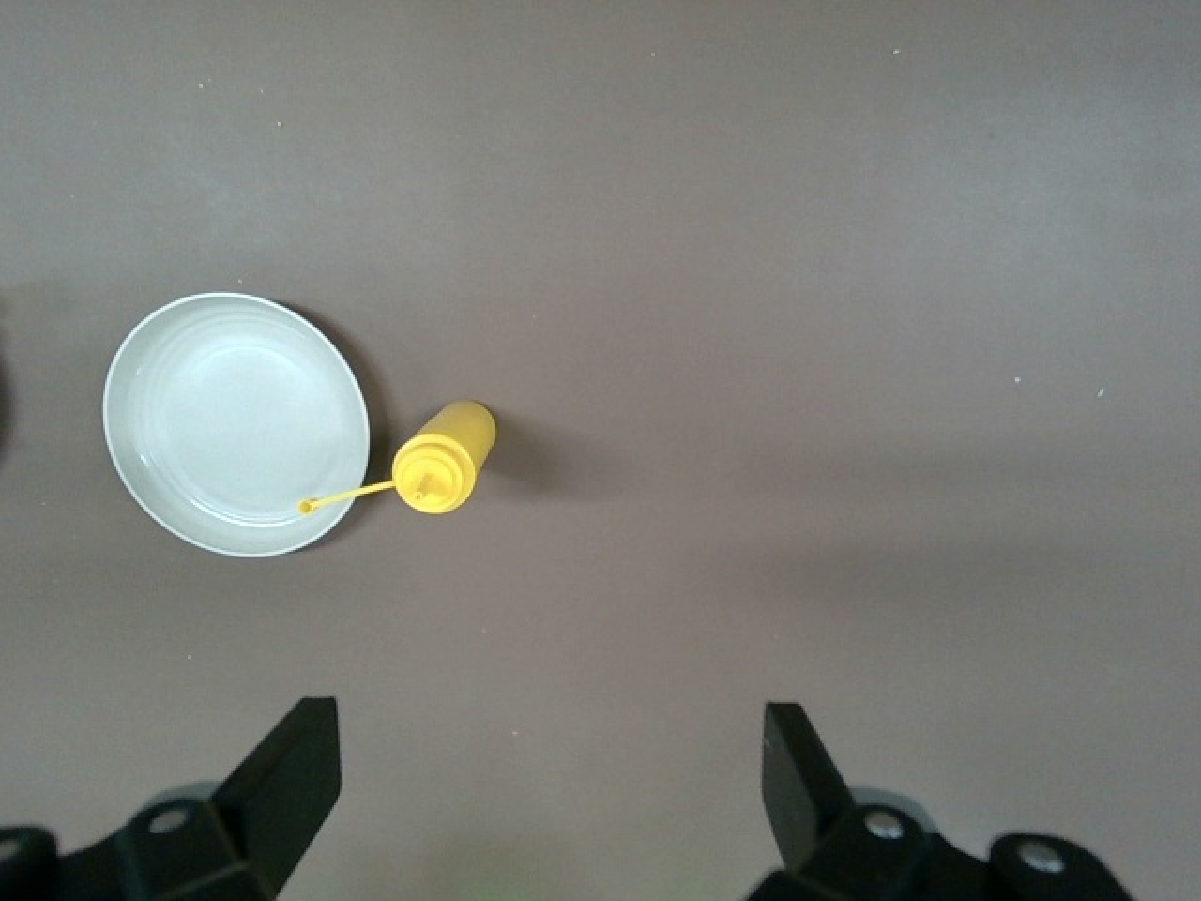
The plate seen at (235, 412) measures 7.8 inches across.
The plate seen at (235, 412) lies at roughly 21.6 inches from the camera.
